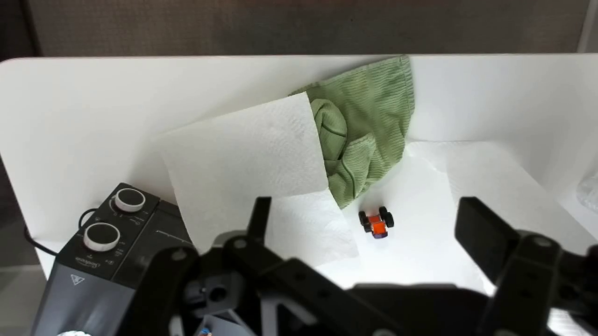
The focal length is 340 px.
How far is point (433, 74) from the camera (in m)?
0.559
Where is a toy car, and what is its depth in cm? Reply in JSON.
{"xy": [374, 223], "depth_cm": 58.6}
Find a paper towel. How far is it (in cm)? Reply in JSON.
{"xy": [271, 136], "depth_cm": 55.0}
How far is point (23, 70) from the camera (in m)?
0.542
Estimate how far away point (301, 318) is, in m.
0.083
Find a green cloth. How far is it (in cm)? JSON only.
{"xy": [362, 101], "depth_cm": 56.1}
